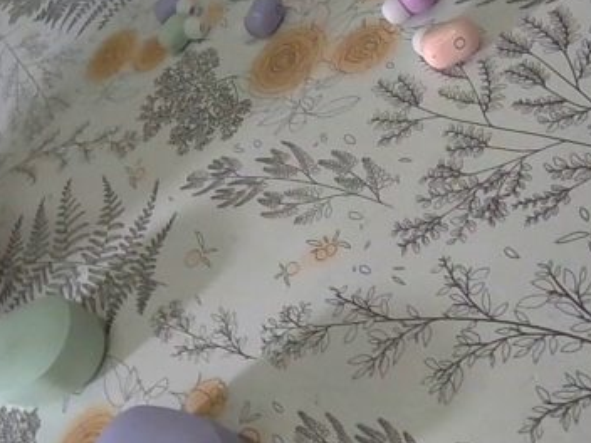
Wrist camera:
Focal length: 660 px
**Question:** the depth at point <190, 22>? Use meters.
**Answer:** 0.354 meters

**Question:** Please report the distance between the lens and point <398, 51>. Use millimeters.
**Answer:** 274 millimeters

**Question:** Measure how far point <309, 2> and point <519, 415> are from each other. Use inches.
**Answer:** 8.8 inches

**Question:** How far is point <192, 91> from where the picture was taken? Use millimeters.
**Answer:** 341 millimeters

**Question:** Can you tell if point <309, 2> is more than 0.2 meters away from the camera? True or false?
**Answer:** True

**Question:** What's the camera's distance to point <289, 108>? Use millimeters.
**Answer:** 293 millimeters

